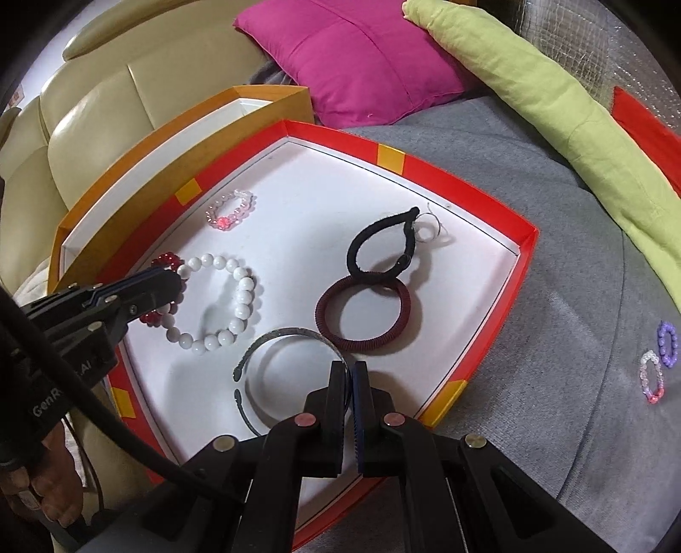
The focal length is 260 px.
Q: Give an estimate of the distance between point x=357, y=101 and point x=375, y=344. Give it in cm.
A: 27.6
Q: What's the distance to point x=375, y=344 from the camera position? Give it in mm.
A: 133
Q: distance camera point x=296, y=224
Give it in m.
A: 0.184
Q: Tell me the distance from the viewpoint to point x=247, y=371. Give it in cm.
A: 13.7
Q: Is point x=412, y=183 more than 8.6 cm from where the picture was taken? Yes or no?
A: yes
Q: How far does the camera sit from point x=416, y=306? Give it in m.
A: 0.145
